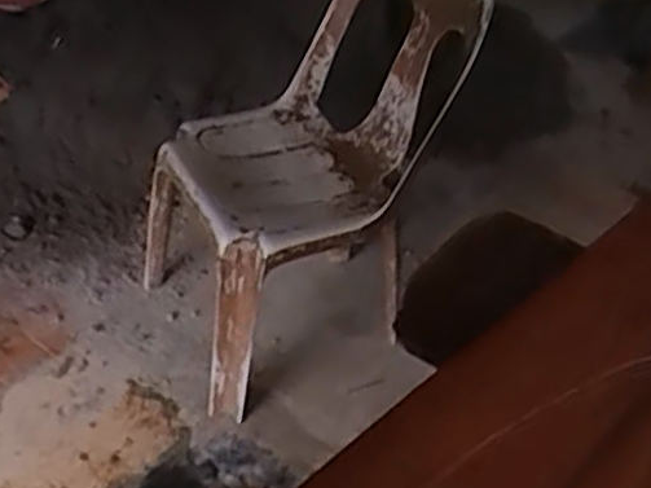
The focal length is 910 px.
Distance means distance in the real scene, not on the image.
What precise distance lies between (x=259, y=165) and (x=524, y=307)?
1.022 metres

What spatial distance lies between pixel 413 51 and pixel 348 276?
0.537 metres

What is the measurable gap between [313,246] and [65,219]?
742 mm

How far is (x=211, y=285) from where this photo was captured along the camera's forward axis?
190.2cm

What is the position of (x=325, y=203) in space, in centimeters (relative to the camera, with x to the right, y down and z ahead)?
(0.0, -6.9, 154.7)

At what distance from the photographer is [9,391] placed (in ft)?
5.314

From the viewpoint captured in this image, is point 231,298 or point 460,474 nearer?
point 460,474

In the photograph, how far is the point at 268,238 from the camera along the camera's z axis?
140.8 centimetres

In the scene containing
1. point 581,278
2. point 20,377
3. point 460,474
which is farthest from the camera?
point 20,377

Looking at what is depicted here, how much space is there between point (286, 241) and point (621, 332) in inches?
32.92

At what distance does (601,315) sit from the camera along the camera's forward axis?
63.3 centimetres

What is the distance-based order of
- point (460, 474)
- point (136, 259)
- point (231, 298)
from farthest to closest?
1. point (136, 259)
2. point (231, 298)
3. point (460, 474)

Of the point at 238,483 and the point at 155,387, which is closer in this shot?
the point at 238,483

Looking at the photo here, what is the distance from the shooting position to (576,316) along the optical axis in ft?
2.078

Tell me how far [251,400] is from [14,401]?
0.422 m

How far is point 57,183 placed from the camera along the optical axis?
1973 millimetres

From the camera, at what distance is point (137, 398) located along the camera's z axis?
5.462 feet

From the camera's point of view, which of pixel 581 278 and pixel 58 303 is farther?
pixel 58 303

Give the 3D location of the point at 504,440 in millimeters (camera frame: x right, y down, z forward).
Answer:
(106, 117, 543)

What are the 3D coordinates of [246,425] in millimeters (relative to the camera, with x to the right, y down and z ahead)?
(-142, 325, 1629)

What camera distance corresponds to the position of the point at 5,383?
1631mm

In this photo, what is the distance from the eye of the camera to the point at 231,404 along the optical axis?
1.633 metres

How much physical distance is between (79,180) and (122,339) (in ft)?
1.401
